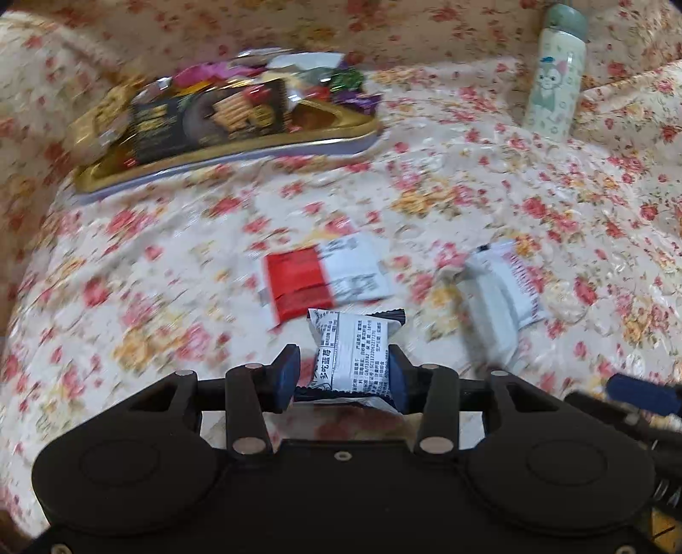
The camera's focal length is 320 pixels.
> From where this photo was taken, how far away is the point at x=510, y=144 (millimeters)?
I'd say 285 millimeters.
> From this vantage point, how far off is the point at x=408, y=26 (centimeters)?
I'd estimate 28.9 centimeters.
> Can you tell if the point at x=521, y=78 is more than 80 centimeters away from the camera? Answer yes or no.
No.
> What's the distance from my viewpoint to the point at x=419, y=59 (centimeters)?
About 34.1 centimeters from the camera.
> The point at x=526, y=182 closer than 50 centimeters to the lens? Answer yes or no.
Yes.
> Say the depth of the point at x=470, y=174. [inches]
Approximately 10.1 inches.
